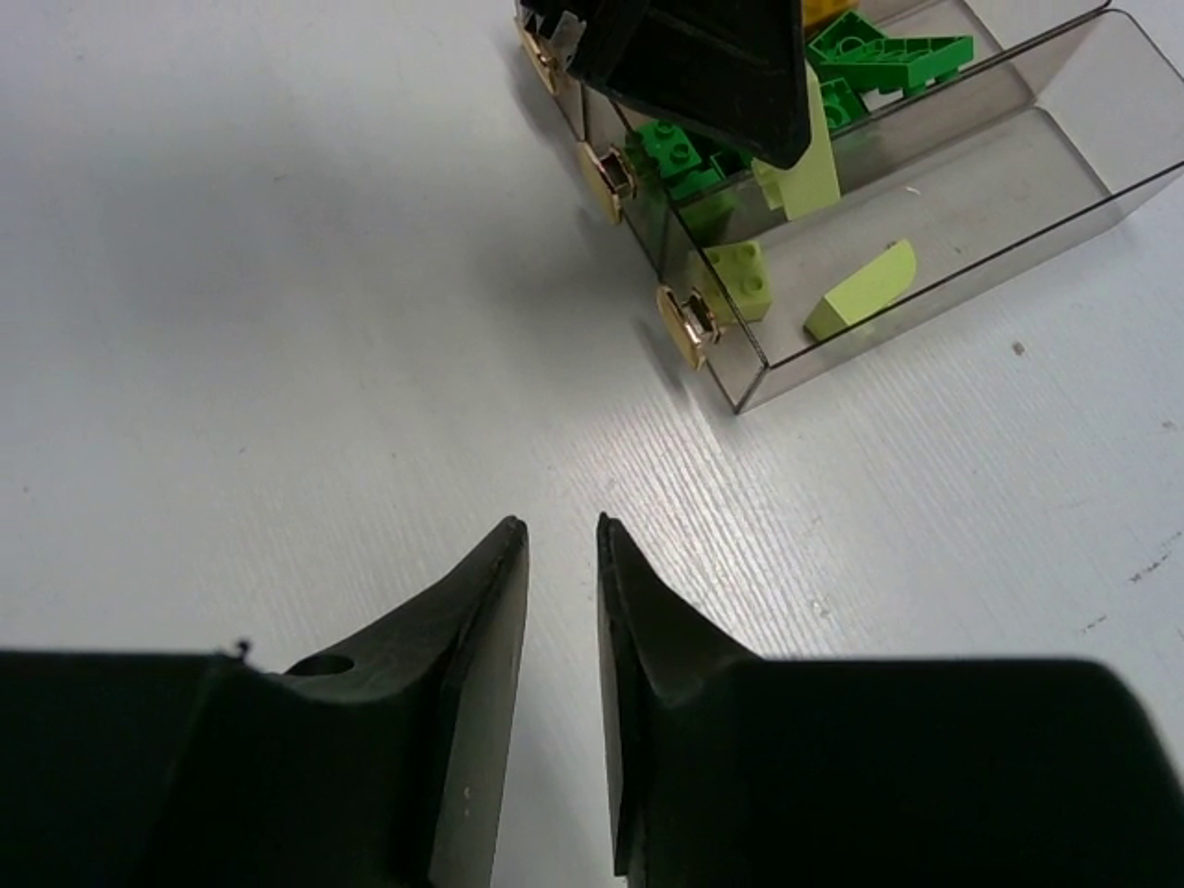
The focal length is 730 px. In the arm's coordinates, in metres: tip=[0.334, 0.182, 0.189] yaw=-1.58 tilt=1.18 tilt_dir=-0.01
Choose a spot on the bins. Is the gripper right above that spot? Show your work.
Bins: at (1036, 156)
Where the gripper would land: (579, 606)
Error right in the picture ≈ 0.230 m
Error up in the picture ≈ 0.224 m
Picture right, in the arm's axes = (cos(yaw), sin(yaw)) = (cos(-1.58), sin(-1.58)) = (-0.009, -1.000)
Picture up, in the arm's axes = (-sin(yaw), cos(yaw)) = (1.000, -0.009)
Move = error right * picture right + error up * picture up = 0.230 * (-0.009, -1.000) + 0.224 * (1.000, -0.009) = (0.222, -0.232) m
Target = tip + move = (0.334, 0.182) + (0.222, -0.232) = (0.556, -0.050) m
Length of the move = sqrt(0.222^2 + (-0.232)^2) = 0.321 m
Lined up (within 0.02 m)? 0.321 >= 0.02, so no
